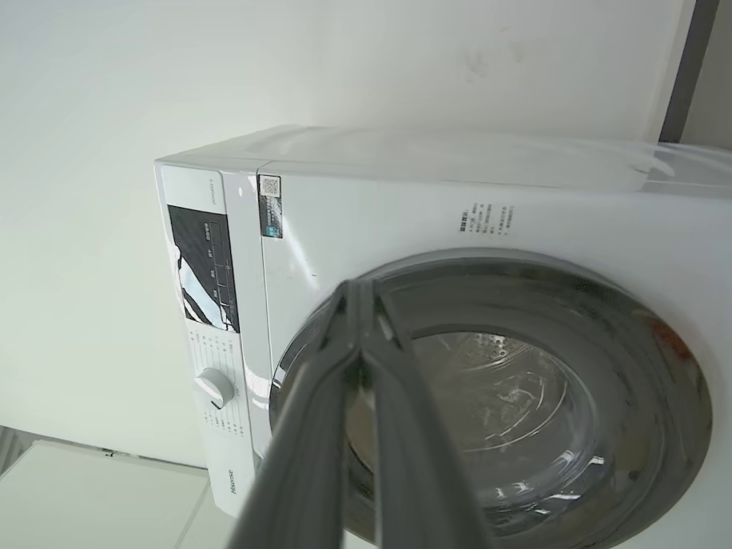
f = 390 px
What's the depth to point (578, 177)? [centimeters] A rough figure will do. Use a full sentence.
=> Looking through the camera, point (578, 177) is about 42 cm away.
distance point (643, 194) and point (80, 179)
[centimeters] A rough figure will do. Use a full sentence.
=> Between point (643, 194) and point (80, 179), the distance is 130 cm.
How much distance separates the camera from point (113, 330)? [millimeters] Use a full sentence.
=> The z-distance from the camera to point (113, 330) is 1268 mm.
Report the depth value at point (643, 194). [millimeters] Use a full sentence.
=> Looking through the camera, point (643, 194) is about 360 mm away.
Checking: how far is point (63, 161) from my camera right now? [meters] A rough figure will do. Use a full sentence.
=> The camera sees point (63, 161) at a depth of 1.06 m.
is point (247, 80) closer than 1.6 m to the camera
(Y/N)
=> Y
